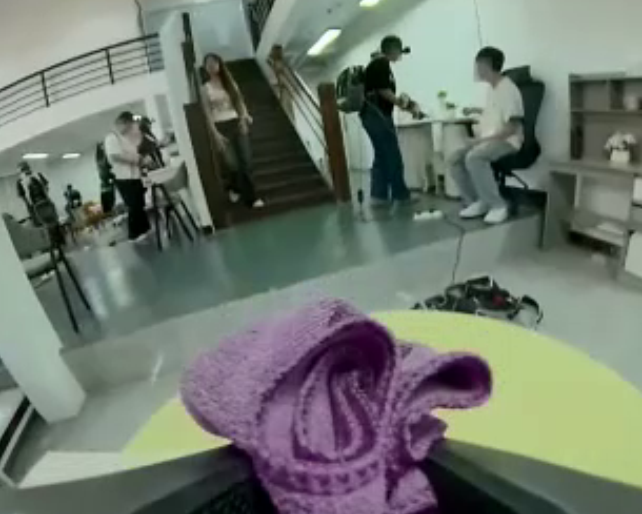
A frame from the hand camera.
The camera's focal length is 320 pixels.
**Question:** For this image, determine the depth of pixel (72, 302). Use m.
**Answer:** 2.120

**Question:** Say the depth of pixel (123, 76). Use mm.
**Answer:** 5637

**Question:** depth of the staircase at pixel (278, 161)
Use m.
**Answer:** 4.010

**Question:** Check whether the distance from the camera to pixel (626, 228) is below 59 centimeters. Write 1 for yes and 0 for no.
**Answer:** 0

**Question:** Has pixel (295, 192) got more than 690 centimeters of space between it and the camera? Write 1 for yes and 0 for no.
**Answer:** 0

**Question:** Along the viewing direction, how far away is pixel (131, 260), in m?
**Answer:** 2.897

